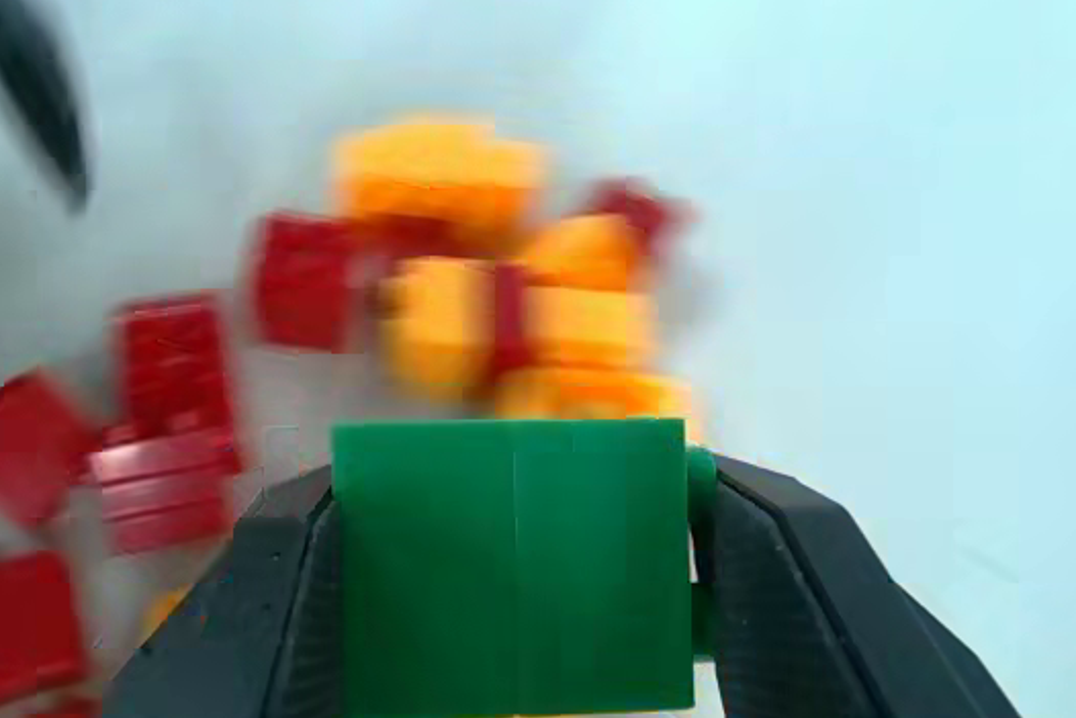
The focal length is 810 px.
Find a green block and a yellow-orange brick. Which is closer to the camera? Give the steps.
Green block: pixel (520, 588), depth ~ 8.9 cm
Yellow-orange brick: pixel (438, 322), depth ~ 19.6 cm
Depths: 8.9 < 19.6
Answer: green block
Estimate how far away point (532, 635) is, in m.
0.088
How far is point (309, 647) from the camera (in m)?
0.070
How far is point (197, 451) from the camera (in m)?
0.184
